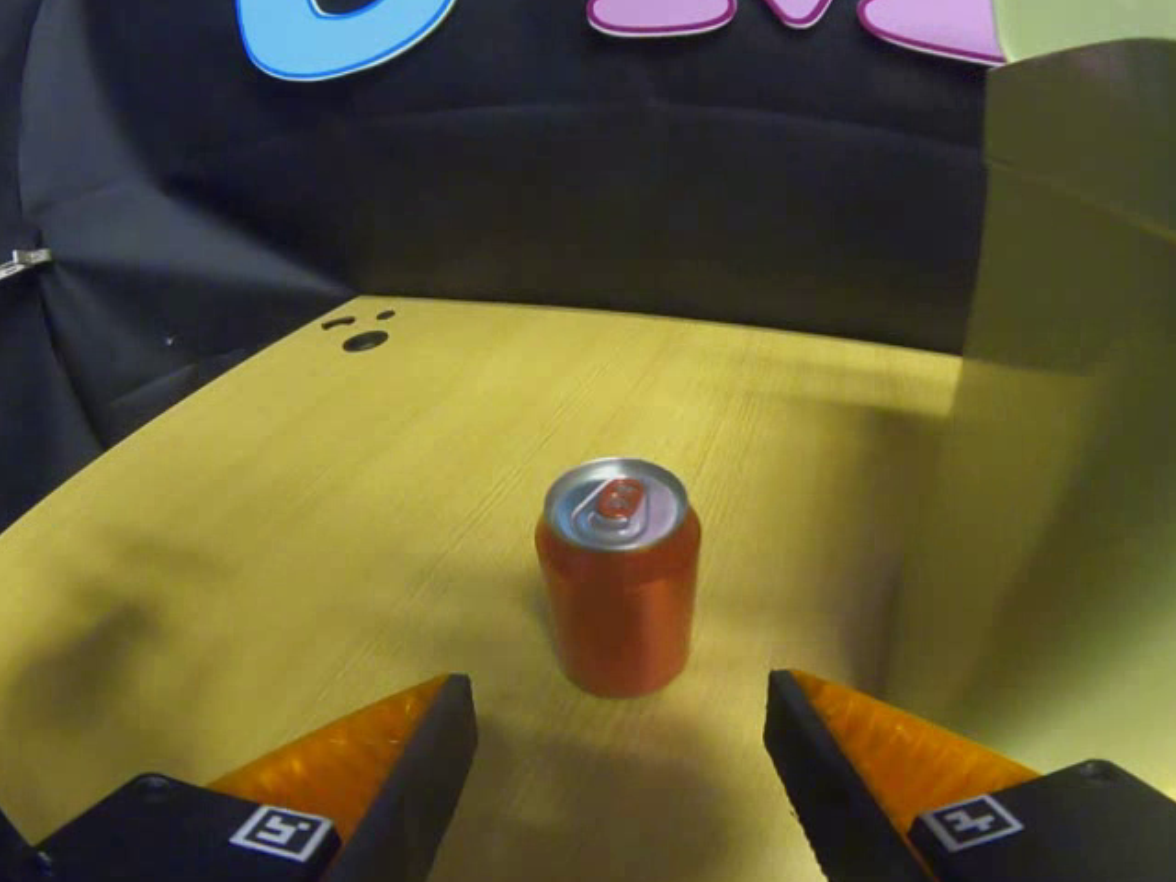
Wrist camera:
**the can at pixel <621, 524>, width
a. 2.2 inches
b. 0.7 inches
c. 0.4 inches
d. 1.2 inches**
a

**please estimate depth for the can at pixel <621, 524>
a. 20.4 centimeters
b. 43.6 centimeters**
a

